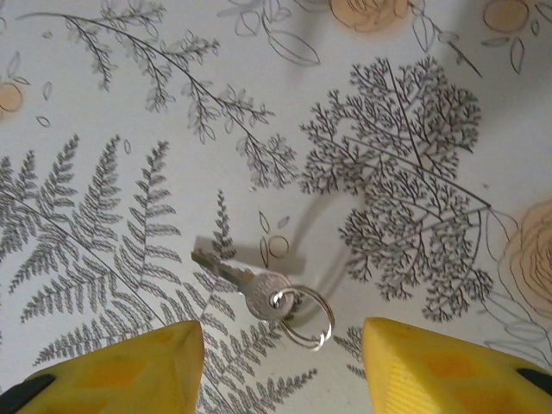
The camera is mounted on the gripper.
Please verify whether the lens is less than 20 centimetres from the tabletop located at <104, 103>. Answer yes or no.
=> yes
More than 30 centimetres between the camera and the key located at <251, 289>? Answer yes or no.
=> no
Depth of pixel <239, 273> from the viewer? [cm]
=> 11.7
